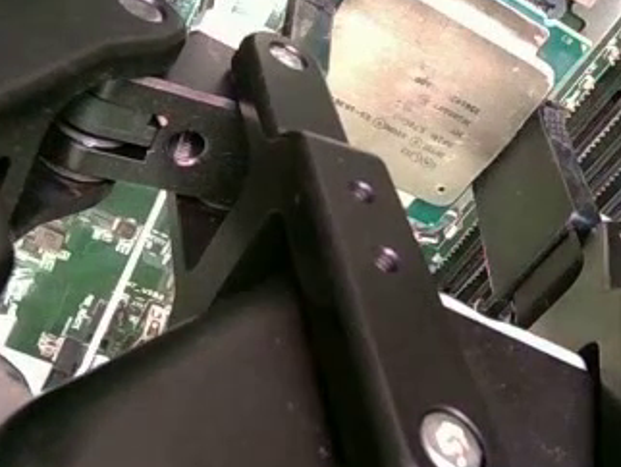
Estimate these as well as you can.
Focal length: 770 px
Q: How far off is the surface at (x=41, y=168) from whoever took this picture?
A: 10.4 centimetres
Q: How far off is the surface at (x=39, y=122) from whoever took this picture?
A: 9.2 centimetres
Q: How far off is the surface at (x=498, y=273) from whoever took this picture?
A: 14.3 centimetres
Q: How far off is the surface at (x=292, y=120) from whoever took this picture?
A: 10.2 centimetres
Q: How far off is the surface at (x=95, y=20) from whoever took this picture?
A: 10.1 centimetres
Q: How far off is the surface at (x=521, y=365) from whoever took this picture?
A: 9.1 centimetres
